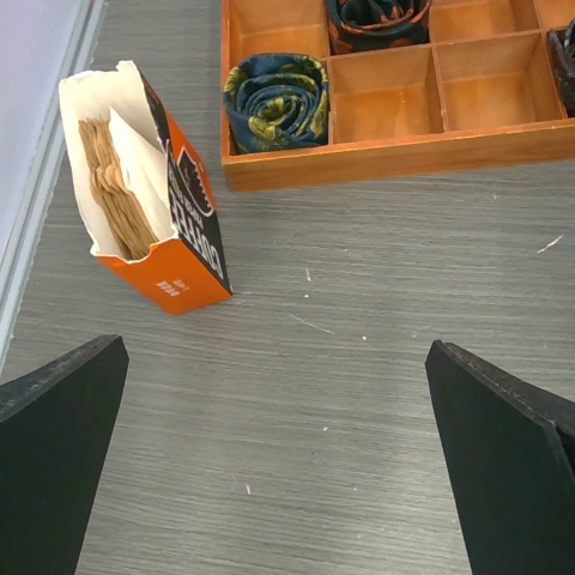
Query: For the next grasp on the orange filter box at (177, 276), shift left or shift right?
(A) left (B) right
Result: (A) left
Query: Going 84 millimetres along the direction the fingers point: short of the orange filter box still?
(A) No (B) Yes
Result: (B) Yes
